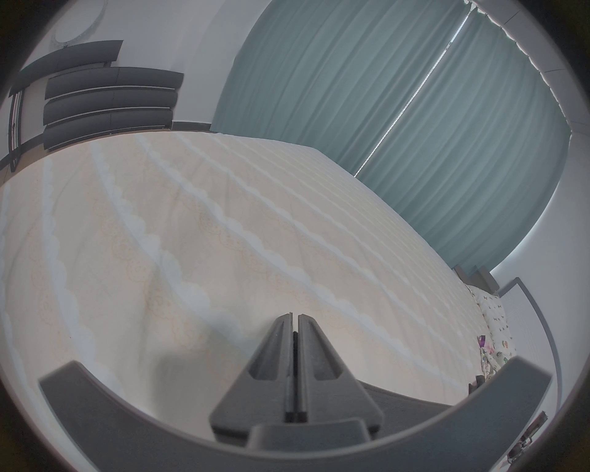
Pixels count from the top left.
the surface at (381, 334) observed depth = 14.9 centimeters
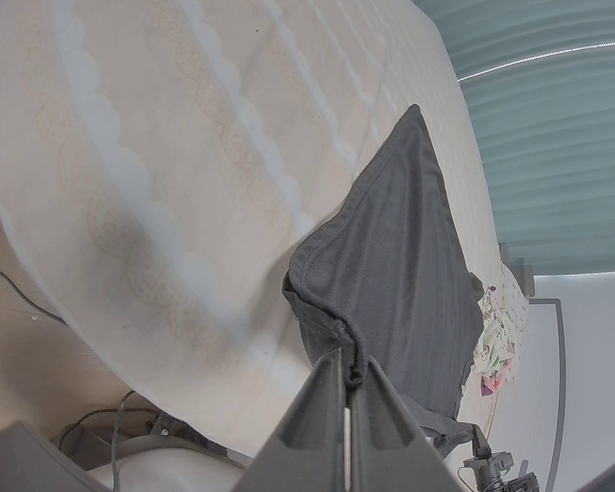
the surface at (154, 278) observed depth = 10.1 centimeters
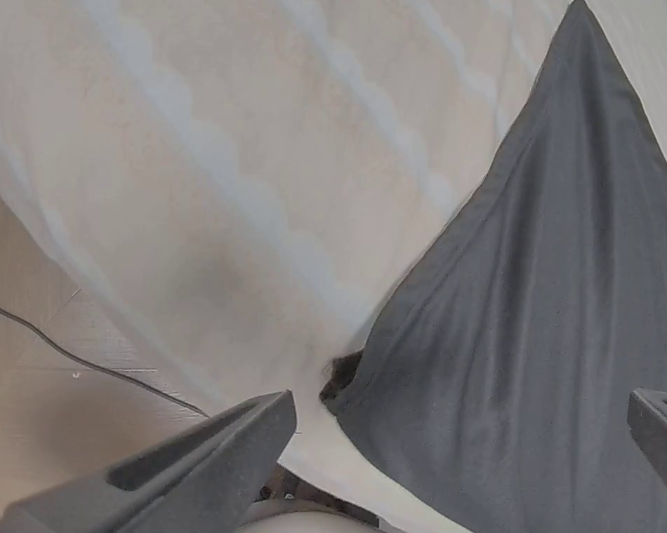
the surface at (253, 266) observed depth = 14.7 centimeters
